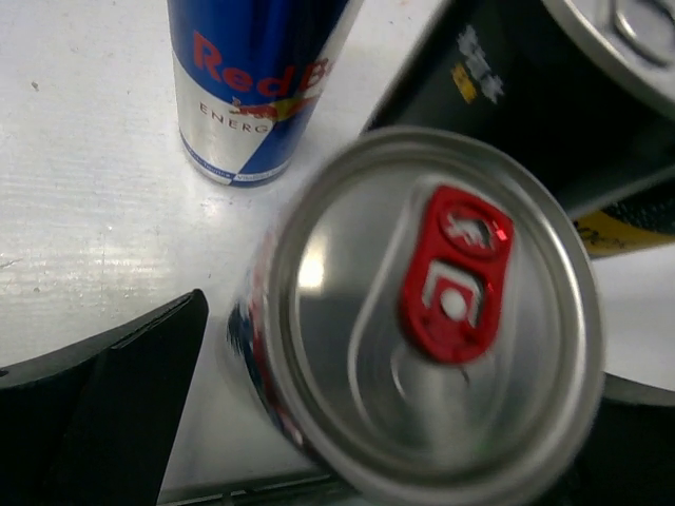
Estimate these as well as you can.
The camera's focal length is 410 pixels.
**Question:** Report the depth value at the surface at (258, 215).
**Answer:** 7.4 in

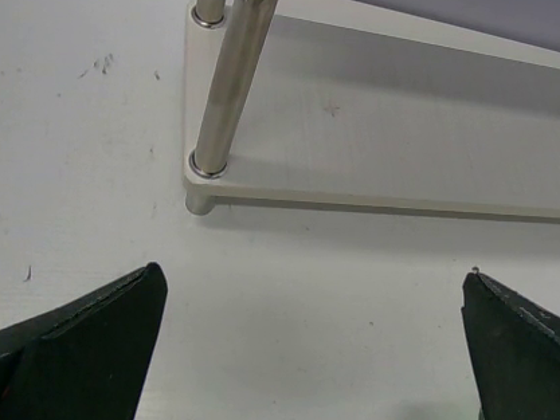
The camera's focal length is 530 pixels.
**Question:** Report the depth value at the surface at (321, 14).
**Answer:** 24.6 in

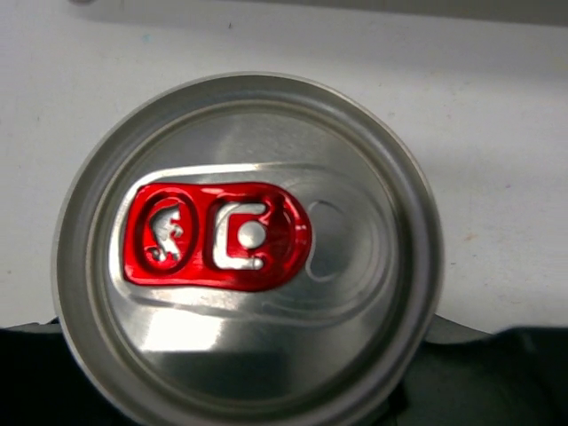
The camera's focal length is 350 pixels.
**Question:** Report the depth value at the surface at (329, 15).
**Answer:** 8.8 in

